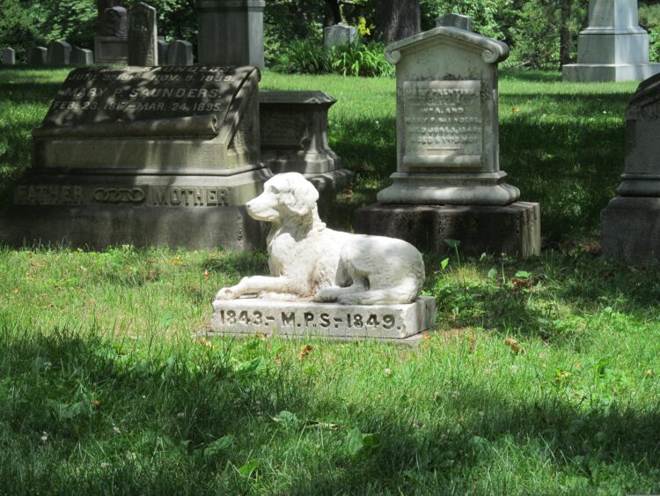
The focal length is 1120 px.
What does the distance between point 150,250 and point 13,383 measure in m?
4.44

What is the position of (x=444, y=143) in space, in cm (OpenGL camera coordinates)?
(100, 91, -976)

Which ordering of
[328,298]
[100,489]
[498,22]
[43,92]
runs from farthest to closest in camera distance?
1. [498,22]
2. [43,92]
3. [328,298]
4. [100,489]

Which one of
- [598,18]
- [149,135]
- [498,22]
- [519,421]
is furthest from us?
[498,22]

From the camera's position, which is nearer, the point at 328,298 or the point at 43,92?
the point at 328,298

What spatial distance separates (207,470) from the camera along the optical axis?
4418mm

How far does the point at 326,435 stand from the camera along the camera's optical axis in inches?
187

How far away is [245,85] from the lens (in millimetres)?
10367

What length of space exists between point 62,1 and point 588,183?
127ft

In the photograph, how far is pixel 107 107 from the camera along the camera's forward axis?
34.1 feet

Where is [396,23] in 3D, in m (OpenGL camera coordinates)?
(1.56, 5.28, -26.36)

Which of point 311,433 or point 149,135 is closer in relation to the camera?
point 311,433

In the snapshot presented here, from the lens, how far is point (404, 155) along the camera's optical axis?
995cm

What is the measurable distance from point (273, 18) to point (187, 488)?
36.6m

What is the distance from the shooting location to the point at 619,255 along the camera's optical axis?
9.31 metres

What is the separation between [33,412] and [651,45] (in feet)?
142

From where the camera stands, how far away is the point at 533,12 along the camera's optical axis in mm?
44562

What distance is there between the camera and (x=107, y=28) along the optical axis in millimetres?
29203

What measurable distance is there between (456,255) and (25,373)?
4698mm

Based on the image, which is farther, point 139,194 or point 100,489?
point 139,194

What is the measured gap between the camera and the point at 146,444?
15.3ft

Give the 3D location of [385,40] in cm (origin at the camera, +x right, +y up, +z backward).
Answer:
(131, 483, -2617)

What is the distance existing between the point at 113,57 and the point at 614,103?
16615 millimetres
